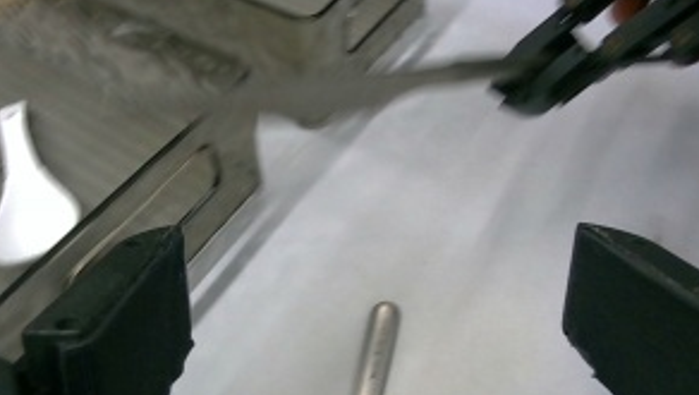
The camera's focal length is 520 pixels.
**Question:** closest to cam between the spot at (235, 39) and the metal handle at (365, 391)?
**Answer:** The metal handle at (365, 391)

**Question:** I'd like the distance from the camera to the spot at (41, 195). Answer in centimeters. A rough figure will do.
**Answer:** 26cm

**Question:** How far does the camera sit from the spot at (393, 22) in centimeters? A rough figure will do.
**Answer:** 34cm

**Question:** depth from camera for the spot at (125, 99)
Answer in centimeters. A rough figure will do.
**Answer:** 32cm

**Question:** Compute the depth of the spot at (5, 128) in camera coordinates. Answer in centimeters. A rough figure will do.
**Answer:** 28cm

